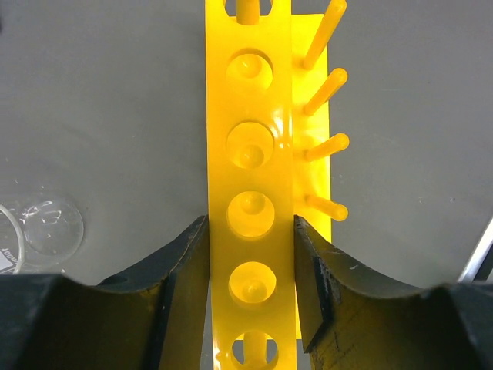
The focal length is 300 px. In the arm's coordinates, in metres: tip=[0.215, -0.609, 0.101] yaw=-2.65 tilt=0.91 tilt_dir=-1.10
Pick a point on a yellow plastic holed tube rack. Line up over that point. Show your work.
Yellow plastic holed tube rack: at (271, 146)
Going straight down, the gripper lands at: (252, 224)
Gap right in the picture ≈ 0.008 m
Gap up in the picture ≈ 0.036 m
Picture right, in the arm's axes = (cos(yaw), sin(yaw)) = (cos(-2.65), sin(-2.65)) = (-0.882, -0.472)
Picture up, in the arm's axes = (-sin(yaw), cos(yaw)) = (0.472, -0.882)
Move = gap right · picture right + gap up · picture up = 0.008 · (-0.882, -0.472) + 0.036 · (0.472, -0.882) = (0.010, -0.036) m
Target = tip + move = (0.215, -0.609) + (0.010, -0.036) = (0.225, -0.645) m
Distance to move = √(0.010² + (-0.036)²) = 0.037 m
Lined up before the move (within 0.02 m)? 0.037 ≥ 0.02, so no
